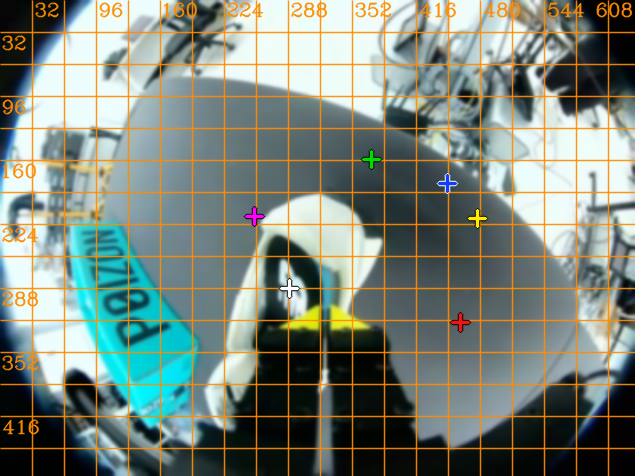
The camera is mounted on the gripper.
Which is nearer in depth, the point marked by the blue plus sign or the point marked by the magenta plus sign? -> the point marked by the blue plus sign
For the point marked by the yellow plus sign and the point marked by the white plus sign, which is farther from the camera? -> the point marked by the yellow plus sign
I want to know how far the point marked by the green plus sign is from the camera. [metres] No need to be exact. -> 0.21 m
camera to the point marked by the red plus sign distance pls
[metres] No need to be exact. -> 0.18 m
